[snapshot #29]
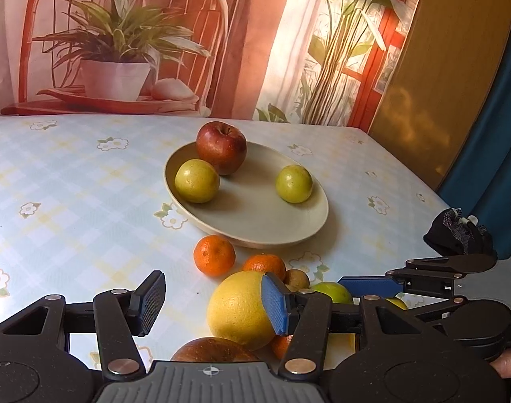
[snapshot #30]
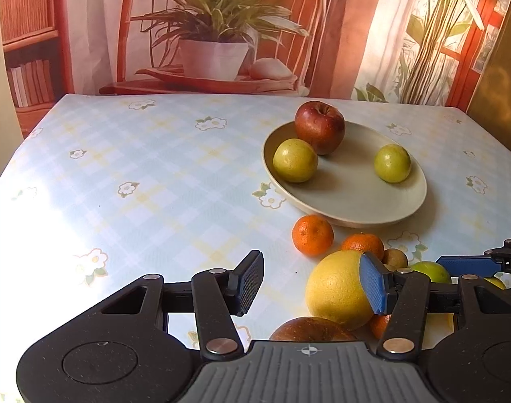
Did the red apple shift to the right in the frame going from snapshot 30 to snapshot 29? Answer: no
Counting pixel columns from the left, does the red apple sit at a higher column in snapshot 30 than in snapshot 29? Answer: yes
